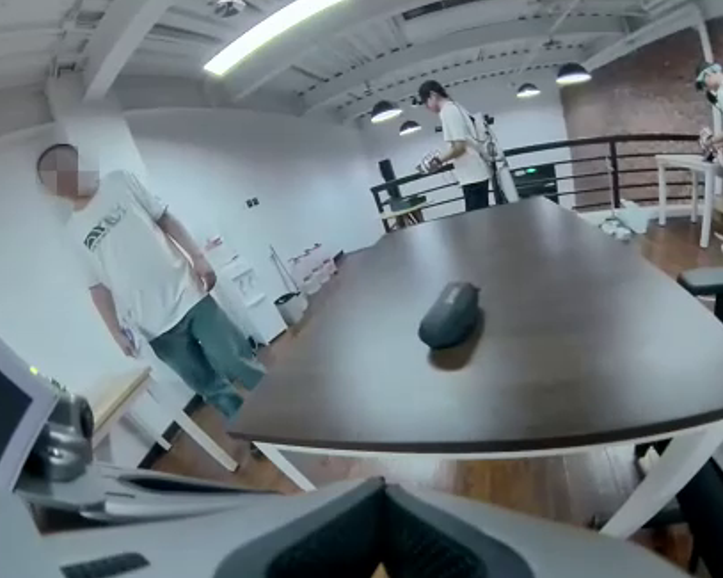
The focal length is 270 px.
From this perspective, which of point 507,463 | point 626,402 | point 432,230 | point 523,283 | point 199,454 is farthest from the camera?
point 199,454

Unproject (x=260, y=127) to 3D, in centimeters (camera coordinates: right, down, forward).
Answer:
(-138.2, -224.2, 345.7)

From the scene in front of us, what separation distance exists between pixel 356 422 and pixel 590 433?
0.264m

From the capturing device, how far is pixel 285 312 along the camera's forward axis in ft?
8.996

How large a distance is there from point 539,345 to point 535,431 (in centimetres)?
13.7

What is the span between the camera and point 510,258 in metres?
0.585

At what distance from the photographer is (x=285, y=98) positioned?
4027 mm

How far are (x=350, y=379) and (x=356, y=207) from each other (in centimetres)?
535.9

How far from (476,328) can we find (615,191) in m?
3.252

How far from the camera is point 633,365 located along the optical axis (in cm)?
21.3

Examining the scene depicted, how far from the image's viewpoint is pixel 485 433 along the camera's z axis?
0.228 meters

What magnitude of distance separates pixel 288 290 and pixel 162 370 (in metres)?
1.783

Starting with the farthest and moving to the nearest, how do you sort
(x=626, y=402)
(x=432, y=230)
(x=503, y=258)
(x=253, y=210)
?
(x=253, y=210) → (x=432, y=230) → (x=503, y=258) → (x=626, y=402)

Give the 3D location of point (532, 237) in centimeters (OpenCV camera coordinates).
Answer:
(46.2, -15.7, 66.6)

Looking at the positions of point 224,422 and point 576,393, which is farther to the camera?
point 224,422

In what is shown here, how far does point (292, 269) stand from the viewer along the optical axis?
134.33 inches

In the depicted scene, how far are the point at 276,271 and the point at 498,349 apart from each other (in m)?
3.206

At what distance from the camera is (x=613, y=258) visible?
42.1cm

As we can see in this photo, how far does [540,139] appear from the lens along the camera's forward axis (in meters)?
5.230

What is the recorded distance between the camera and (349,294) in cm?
74.3

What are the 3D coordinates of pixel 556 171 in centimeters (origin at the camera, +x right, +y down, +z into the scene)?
(464.4, -307.2, 556.4)

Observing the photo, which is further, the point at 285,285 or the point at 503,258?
the point at 285,285
